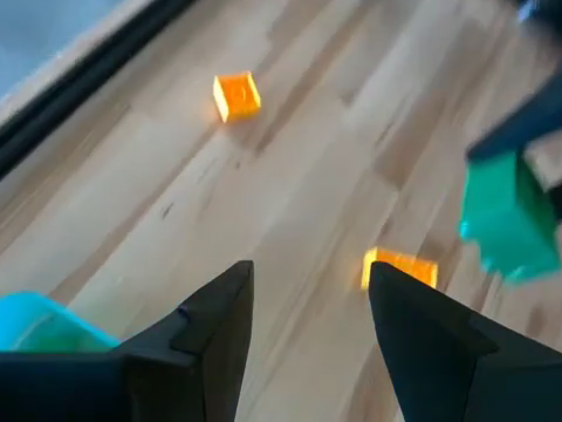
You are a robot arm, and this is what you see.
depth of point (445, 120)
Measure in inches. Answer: 17.1 inches
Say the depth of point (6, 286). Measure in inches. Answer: 10.5 inches
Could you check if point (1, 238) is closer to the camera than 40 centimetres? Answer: Yes
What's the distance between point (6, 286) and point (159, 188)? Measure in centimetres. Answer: 12.9 centimetres
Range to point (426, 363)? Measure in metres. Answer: 0.073 metres
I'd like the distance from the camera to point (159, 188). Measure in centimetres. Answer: 31.7 centimetres
